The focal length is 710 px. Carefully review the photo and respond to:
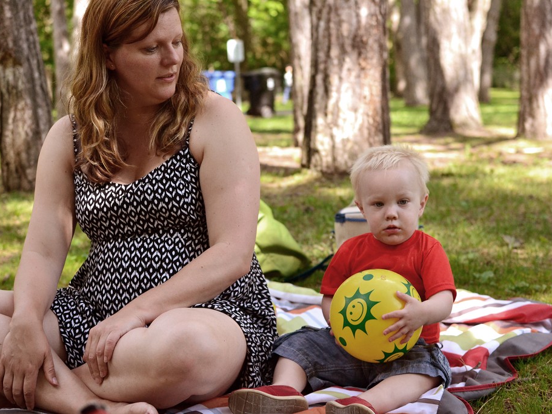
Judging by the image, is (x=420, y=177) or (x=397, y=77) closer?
(x=420, y=177)

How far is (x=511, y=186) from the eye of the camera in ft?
23.5

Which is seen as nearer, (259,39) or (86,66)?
(86,66)

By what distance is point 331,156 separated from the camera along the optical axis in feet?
24.6

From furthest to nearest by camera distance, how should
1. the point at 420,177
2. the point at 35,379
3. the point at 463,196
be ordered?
1. the point at 463,196
2. the point at 420,177
3. the point at 35,379

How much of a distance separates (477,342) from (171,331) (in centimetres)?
173

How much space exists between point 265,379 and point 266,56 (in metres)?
35.4

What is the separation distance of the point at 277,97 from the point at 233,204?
33701 mm

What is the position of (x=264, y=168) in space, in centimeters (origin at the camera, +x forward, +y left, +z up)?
(863, 14, 47)

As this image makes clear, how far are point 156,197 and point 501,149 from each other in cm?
806

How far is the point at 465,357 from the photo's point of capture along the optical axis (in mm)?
3215

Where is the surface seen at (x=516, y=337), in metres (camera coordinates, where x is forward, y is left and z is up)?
(3.33, -1.13, -0.61)

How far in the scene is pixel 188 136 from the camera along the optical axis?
2.69m

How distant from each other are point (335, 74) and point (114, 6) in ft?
16.2

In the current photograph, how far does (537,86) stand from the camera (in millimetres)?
10076

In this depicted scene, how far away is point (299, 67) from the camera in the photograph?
32.3 feet

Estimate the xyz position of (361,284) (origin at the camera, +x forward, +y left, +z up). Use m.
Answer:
(2.65, -0.32, -0.29)

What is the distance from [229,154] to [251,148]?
0.34ft

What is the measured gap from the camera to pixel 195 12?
37374 millimetres

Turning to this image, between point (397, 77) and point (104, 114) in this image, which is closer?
point (104, 114)

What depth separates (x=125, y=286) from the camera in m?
2.63

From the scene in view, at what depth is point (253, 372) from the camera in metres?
2.61

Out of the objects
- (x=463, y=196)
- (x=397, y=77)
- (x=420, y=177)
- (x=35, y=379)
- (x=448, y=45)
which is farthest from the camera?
(x=397, y=77)
